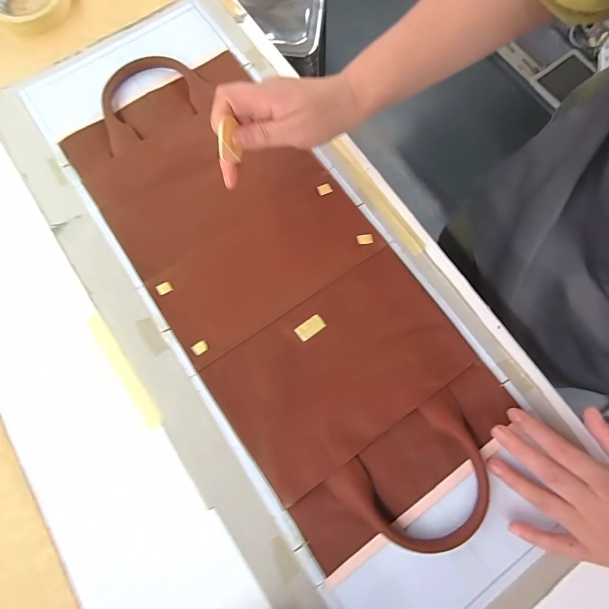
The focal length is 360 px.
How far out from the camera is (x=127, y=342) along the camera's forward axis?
1.174 feet

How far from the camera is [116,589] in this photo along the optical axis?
0.293m

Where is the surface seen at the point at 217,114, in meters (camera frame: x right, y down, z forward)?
(-0.071, -0.154, 0.289)

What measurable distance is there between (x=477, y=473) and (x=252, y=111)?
37.2cm

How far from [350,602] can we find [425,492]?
0.372 feet

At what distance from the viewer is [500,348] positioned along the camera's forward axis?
357mm

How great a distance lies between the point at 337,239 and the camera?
38.1cm

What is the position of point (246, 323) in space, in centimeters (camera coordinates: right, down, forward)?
(-5.8, 1.9, 35.8)

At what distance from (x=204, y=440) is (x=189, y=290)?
0.148 meters

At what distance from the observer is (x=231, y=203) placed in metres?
0.392

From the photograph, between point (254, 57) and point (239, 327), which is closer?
point (239, 327)

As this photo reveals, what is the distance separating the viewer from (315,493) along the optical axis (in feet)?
1.034

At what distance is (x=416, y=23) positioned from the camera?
30.3 centimetres

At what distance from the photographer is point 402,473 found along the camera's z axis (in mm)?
324

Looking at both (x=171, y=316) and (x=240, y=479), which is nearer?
(x=240, y=479)

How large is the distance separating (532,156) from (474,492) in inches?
16.08

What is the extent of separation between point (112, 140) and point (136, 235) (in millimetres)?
120

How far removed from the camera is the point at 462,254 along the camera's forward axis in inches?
25.35

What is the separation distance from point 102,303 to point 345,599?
36.2cm

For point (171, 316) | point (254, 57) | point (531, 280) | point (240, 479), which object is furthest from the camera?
point (531, 280)

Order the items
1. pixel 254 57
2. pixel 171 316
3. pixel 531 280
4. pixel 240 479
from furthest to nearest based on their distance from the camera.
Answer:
pixel 531 280 > pixel 254 57 > pixel 171 316 > pixel 240 479

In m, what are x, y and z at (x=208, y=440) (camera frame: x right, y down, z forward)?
(-0.091, 0.130, 0.340)
